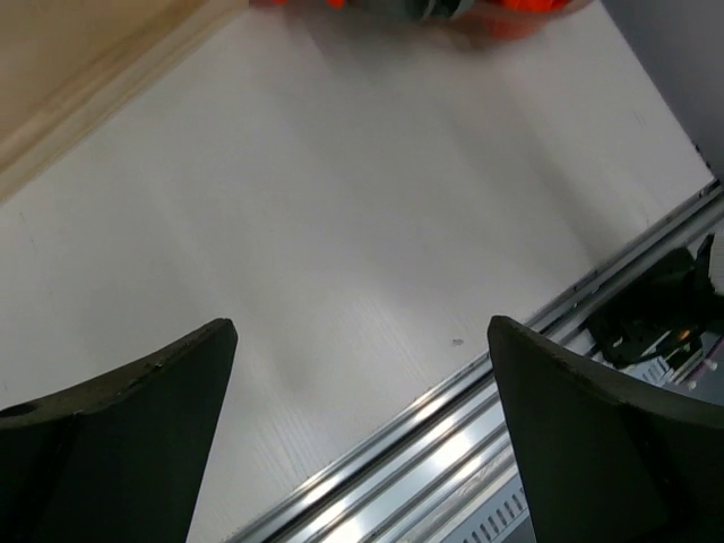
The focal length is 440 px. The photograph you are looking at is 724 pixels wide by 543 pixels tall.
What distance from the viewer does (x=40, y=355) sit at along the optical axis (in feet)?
1.144

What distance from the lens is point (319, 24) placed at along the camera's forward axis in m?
0.502

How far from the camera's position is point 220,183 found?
0.425 meters

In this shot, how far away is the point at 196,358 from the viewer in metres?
0.117

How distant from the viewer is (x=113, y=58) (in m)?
0.392

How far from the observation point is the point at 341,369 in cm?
42.0

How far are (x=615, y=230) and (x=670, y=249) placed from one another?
0.267ft

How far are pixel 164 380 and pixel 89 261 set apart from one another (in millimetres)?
336

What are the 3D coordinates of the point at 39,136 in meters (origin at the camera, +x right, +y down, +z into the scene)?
(-0.268, -0.113, 0.364)

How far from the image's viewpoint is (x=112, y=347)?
1.198ft

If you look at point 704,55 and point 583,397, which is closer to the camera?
point 583,397

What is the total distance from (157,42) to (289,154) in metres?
0.154

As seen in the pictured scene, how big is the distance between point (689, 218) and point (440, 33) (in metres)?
0.422

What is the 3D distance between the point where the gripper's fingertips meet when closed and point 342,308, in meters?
0.285

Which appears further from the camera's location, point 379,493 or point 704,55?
point 704,55

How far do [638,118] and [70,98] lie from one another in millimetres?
690

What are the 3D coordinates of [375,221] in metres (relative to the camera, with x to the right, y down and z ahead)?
(0.012, -0.054, 0.464)

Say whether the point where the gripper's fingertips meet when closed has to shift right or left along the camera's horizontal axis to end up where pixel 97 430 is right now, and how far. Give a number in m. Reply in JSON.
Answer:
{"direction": "left", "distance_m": 0.043}

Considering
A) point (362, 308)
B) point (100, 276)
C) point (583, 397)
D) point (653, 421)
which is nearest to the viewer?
point (653, 421)

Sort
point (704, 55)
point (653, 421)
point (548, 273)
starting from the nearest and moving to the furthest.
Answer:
point (653, 421)
point (548, 273)
point (704, 55)

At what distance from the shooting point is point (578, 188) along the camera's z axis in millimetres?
560

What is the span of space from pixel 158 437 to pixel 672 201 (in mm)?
705

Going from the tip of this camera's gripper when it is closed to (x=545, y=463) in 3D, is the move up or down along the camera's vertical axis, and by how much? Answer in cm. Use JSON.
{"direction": "down", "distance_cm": 2.8}

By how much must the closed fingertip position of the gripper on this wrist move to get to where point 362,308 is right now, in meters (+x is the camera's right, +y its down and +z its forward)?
(0.001, 0.017, 0.290)

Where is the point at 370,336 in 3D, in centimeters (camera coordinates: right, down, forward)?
(0.7, 6.3, 43.6)

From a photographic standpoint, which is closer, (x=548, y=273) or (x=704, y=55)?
(x=548, y=273)

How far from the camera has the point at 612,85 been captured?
2.043 ft
